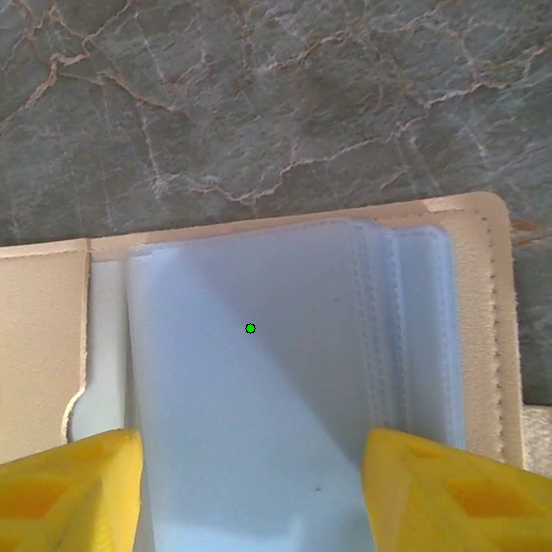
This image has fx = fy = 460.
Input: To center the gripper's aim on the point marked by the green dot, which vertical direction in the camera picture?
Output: Up.
